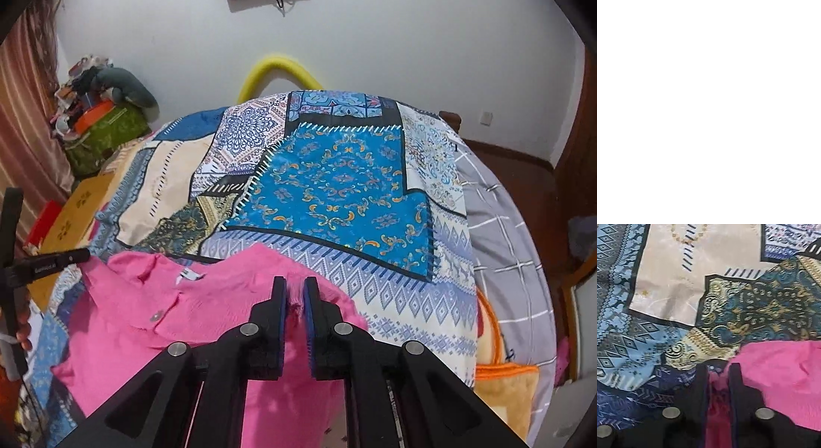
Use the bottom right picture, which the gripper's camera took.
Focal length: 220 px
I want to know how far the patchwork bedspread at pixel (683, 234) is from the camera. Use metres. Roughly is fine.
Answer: Estimated at 0.30 m.
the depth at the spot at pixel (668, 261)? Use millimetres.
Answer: The spot at pixel (668, 261) sits about 278 mm away.
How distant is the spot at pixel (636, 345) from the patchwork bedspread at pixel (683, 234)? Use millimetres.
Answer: Estimated: 172 mm.
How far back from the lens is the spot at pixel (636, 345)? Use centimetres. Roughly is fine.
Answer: I'd estimate 24 cm.
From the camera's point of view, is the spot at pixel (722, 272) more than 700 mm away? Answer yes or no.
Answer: No.
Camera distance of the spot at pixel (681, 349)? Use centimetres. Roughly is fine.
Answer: Roughly 23 cm.
